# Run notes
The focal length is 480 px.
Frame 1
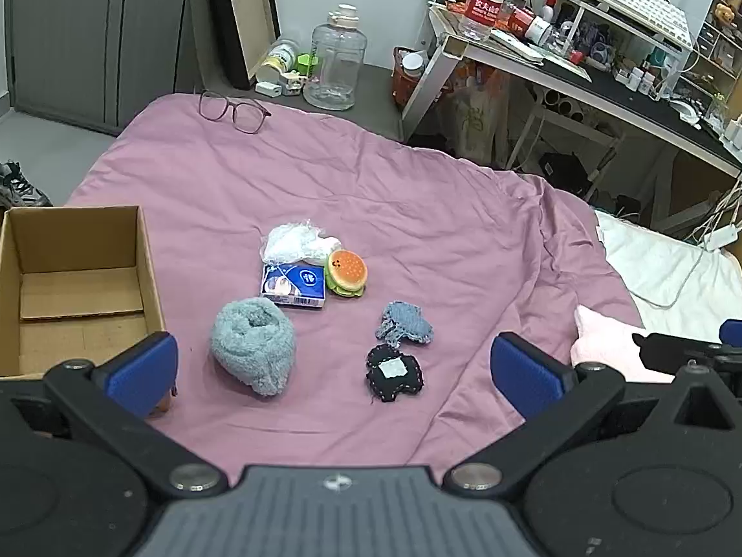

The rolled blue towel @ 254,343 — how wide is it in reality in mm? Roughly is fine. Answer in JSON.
{"estimate_mm": 90}
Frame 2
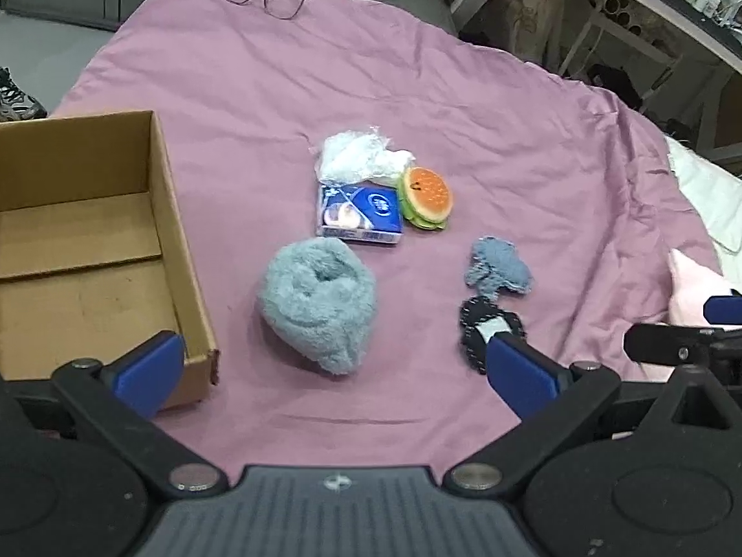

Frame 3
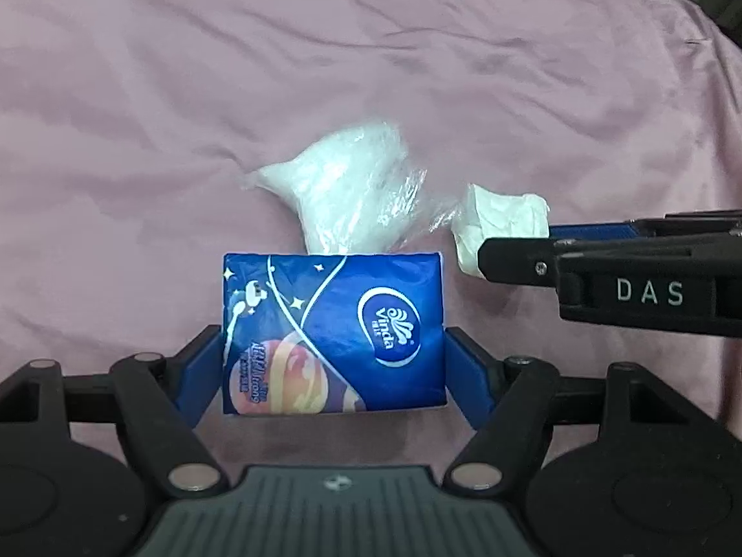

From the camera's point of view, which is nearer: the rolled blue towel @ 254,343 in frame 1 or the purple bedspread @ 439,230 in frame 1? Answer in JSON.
{"estimate": "rolled blue towel"}
